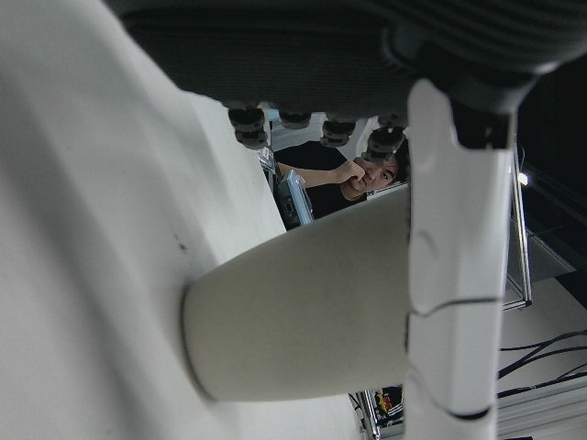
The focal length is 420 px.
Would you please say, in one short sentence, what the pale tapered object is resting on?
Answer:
It is resting on a white surface.
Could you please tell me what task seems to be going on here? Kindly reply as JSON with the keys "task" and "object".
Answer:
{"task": "grasping or handling an object with a robotic hand", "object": "pale, tapered cup-like object"}
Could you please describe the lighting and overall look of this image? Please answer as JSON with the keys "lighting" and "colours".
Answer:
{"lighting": "fairly dim, with soft shadows on the white surface and a bright light in the dark background", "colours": "muted, mostly white, grey and black"}
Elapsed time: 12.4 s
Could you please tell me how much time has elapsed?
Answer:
12.4 seconds
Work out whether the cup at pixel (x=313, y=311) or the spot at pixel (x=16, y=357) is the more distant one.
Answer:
I'd go with the cup at pixel (x=313, y=311).
